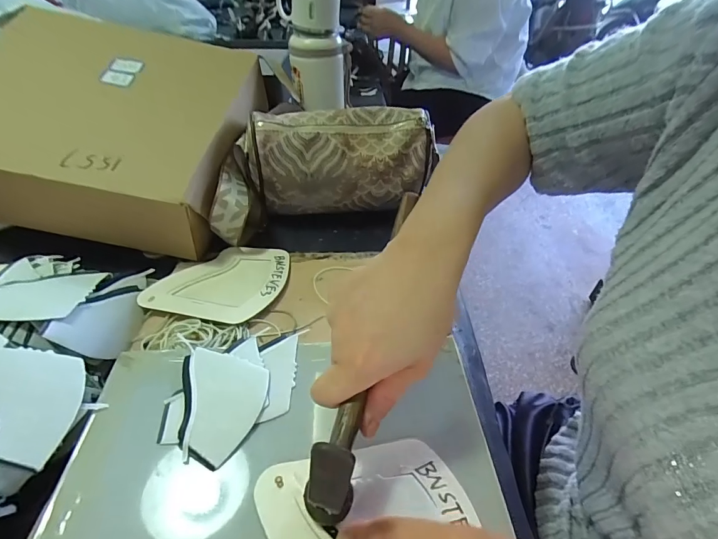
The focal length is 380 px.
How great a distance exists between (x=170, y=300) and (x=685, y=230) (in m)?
0.409

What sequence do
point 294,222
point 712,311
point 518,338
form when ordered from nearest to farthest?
point 712,311, point 294,222, point 518,338

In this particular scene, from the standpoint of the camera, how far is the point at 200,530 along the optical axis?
0.236m

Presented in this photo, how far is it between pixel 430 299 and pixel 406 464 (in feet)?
0.380

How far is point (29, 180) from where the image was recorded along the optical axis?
386 millimetres

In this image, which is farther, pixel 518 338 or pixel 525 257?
pixel 525 257

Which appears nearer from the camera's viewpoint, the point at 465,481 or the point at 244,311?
the point at 465,481

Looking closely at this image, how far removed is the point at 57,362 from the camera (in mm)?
289

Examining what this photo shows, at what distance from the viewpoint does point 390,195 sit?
0.514 metres

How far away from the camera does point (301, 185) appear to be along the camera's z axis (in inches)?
19.09

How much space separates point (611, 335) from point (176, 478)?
0.942 feet

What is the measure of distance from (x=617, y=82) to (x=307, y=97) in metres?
0.546

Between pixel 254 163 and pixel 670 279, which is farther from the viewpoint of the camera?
pixel 254 163

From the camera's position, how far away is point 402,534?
0.619ft

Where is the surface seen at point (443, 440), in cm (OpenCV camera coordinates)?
(6.0, 12.2, 27.2)

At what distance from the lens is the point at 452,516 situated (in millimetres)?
237

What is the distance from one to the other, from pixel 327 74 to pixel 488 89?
3.054 ft

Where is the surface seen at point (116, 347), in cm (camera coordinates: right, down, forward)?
(-22.2, 7.1, 35.1)

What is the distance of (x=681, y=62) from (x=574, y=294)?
1.464 meters

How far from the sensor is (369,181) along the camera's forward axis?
0.493 m

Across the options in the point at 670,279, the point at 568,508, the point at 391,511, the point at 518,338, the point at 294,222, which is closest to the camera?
the point at 670,279

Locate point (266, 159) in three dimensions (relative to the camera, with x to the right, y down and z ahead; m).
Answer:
(-0.110, -0.131, 0.456)

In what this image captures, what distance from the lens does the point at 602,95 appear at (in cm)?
25.9
